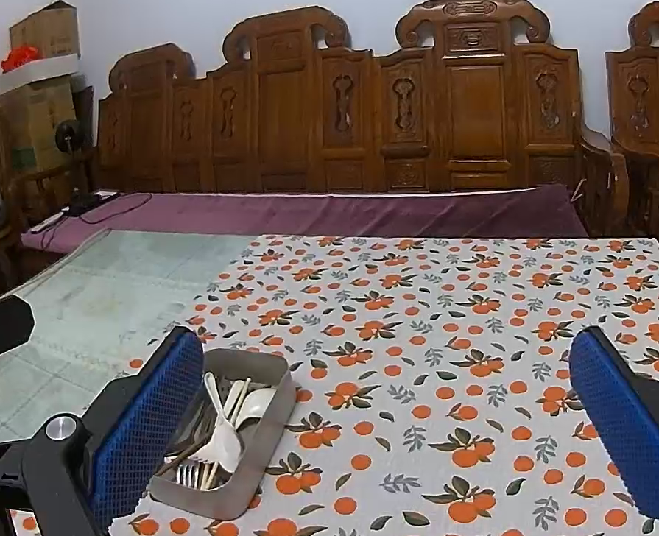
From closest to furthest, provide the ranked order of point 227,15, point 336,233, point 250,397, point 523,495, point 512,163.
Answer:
point 523,495, point 250,397, point 336,233, point 512,163, point 227,15

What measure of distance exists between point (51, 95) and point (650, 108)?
2.53m

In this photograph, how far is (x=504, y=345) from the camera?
57.0cm

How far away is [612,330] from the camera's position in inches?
21.20

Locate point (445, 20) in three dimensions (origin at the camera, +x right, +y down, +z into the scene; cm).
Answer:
(37.5, -81.8, 131.3)

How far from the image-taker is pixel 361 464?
441 millimetres

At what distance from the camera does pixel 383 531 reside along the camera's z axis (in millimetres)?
365

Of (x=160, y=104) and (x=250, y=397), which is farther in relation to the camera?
(x=160, y=104)

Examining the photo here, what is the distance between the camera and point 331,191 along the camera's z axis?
160.8 centimetres

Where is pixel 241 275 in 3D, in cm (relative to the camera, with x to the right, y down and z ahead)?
(-16.7, 1.7, 85.6)

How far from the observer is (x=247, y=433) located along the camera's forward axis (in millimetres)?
495

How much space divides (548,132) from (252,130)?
1085 millimetres

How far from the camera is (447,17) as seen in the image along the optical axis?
130.4 centimetres

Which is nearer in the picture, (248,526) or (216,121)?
(248,526)

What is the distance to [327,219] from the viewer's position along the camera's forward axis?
1.36 m

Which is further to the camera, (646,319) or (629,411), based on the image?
(646,319)

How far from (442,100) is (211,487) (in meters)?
1.35

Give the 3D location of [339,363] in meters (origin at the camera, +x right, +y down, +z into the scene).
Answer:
(0.012, 0.127, 0.596)

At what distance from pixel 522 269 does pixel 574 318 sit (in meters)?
0.17

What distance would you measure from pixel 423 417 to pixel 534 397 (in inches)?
5.14

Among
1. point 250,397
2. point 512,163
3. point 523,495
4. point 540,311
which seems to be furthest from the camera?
point 512,163

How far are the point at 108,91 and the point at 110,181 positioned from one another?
1.489 ft

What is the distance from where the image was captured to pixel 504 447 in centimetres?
42.4
